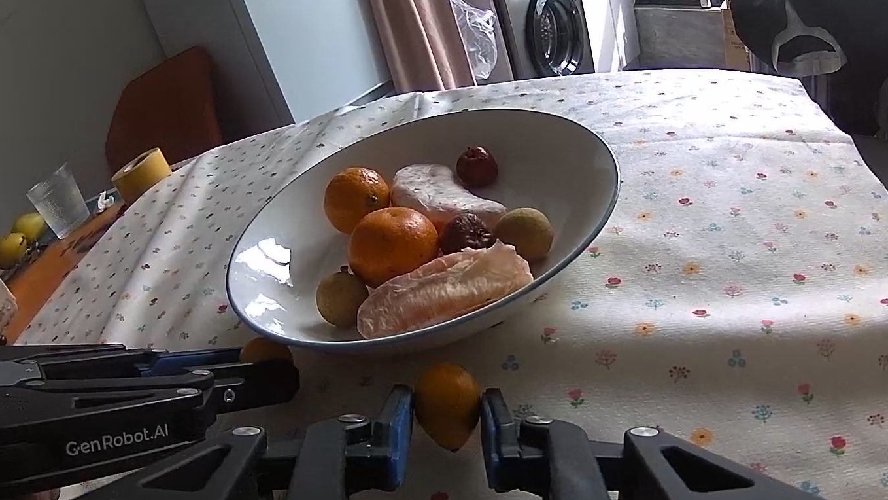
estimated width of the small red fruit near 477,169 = 0.026 m.
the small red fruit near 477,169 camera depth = 0.290 m.
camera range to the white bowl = 0.259 m.
